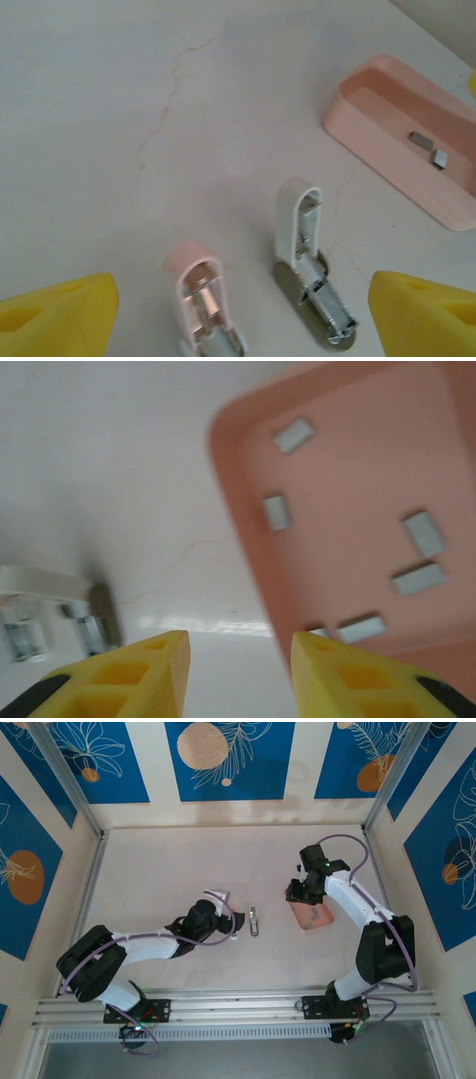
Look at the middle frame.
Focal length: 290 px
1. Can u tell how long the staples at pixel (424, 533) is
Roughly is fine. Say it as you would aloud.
Three centimetres
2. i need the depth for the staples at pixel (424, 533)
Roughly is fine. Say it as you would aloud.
Seventeen centimetres
